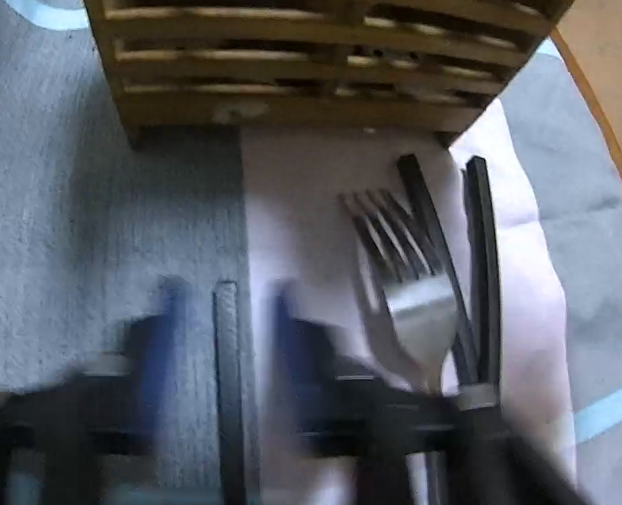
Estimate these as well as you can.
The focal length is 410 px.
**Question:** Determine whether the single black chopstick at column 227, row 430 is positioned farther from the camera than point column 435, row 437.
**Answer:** Yes.

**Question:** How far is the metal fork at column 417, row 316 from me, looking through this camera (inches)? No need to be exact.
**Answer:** 5 in.

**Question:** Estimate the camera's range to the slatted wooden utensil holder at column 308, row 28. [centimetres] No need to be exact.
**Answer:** 10 cm.

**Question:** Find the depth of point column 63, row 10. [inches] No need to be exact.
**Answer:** 5 in.

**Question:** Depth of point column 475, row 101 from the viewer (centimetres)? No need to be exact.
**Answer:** 14 cm.

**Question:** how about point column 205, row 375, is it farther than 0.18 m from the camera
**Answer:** No.

